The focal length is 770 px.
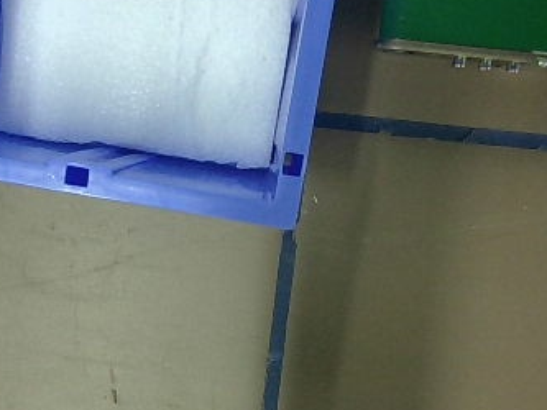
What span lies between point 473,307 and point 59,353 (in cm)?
27.0

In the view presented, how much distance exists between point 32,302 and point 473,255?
11.21 inches

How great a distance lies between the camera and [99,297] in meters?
0.489

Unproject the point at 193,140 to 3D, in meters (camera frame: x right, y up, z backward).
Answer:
(-0.046, 0.037, -0.444)

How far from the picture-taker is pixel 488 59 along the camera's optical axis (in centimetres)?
42.5

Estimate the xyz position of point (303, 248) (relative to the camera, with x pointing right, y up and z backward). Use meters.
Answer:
(0.019, -0.028, -0.488)

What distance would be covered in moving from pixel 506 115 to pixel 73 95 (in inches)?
10.25

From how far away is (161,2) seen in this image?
17.05 inches

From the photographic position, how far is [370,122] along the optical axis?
476 millimetres

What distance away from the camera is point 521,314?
1.644ft

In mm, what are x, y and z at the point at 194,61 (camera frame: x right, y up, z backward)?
(-45, 81, -437)

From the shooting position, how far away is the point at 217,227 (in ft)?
1.586

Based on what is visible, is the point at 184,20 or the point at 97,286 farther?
the point at 97,286

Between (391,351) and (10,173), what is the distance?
0.272 m

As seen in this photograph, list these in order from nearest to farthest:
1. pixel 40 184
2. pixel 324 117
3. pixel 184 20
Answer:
pixel 40 184, pixel 184 20, pixel 324 117

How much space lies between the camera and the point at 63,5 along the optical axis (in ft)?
1.421

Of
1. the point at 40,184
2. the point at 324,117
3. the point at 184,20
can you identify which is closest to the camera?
the point at 40,184

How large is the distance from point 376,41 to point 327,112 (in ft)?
0.166

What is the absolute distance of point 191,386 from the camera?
1.638 ft

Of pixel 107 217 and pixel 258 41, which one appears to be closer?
pixel 258 41

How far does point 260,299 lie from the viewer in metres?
0.492

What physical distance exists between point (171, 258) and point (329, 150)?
120 mm

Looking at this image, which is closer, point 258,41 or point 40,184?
point 40,184
